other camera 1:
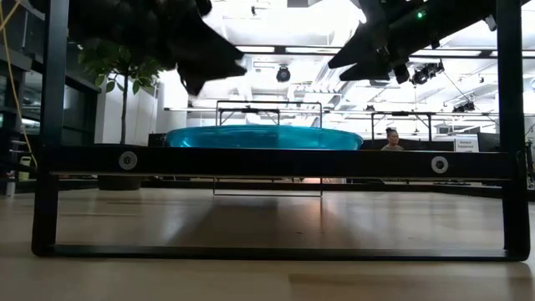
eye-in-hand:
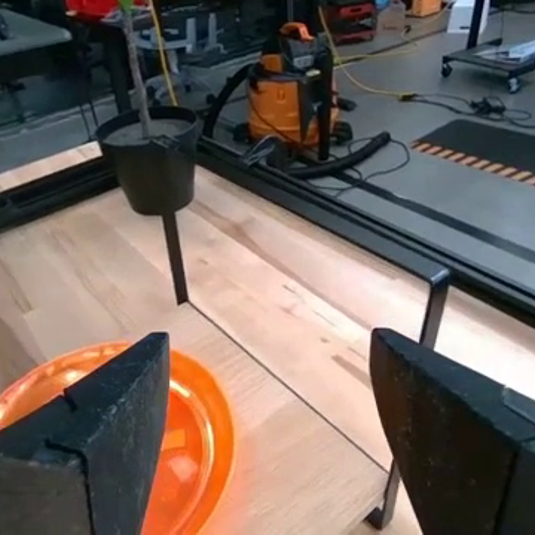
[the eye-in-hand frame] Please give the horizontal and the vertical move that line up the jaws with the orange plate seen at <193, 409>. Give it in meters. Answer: left by 0.031 m and down by 0.122 m
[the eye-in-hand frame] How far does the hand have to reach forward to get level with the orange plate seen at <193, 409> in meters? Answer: 0.144 m
